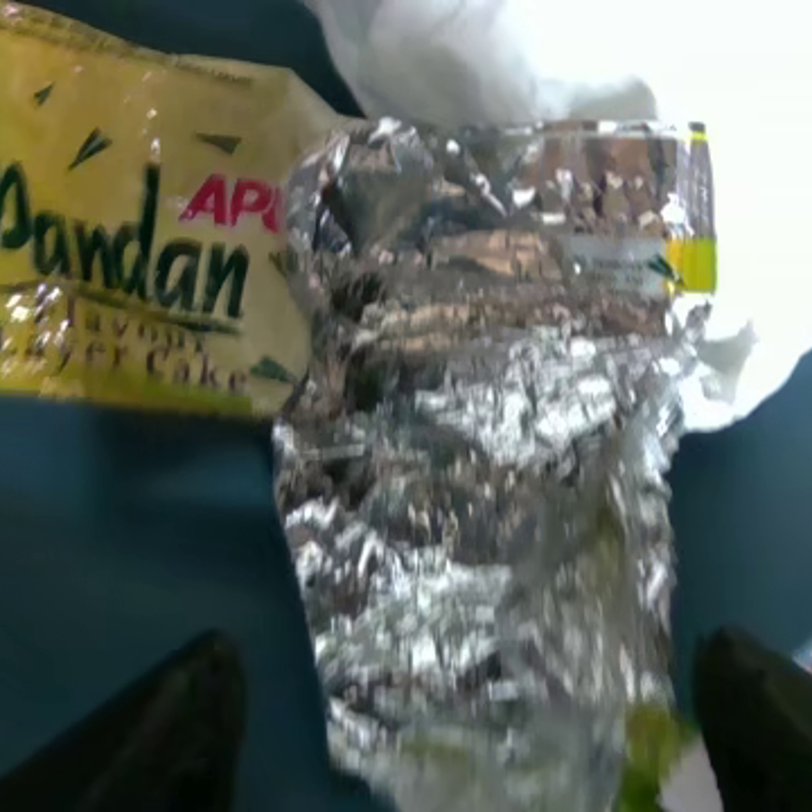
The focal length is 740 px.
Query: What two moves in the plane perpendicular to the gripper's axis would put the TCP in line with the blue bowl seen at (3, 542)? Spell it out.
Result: left by seven centimetres, up by one centimetre
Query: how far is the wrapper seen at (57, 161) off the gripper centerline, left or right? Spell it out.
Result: left by six centimetres
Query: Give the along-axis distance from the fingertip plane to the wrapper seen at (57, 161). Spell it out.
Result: four centimetres
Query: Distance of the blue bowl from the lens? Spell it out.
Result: eleven centimetres
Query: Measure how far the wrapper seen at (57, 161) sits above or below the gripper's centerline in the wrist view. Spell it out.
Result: up by six centimetres
